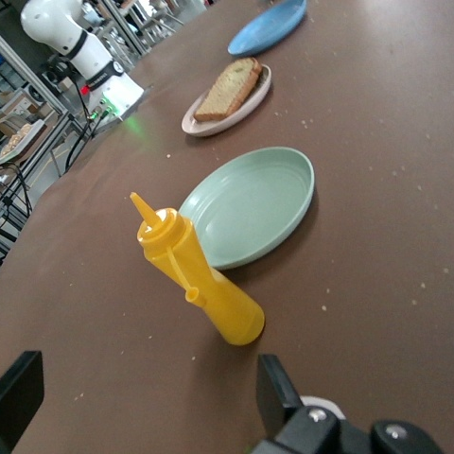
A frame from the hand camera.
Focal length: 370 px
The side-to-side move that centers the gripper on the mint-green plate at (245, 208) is 10.2 cm to the right.
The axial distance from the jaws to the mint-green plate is 31.8 cm.
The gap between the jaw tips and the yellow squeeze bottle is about 12.0 cm.
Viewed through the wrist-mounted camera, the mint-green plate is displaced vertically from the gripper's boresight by 4.9 cm up.
